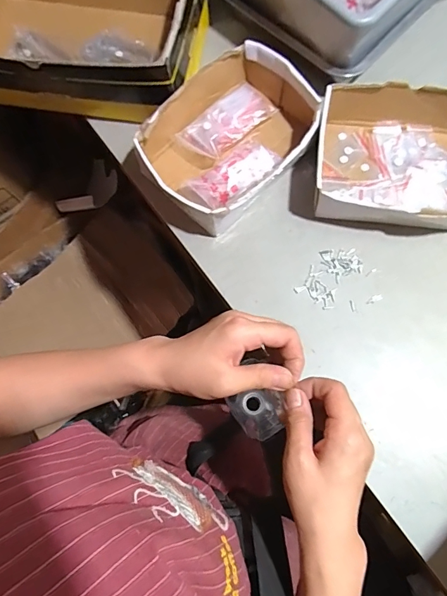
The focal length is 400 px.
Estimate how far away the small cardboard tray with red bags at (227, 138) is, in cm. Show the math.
Opposite edges: (163, 193), (293, 66)
Physical span ≈ 24.9 cm
Span in pixels = √((293 - 163)² + (193 - 66)²) = 182 px
Distance from the camera = focal length · physical span / span in pixels = 400 · 24.9 / 182 = 54.7 cm
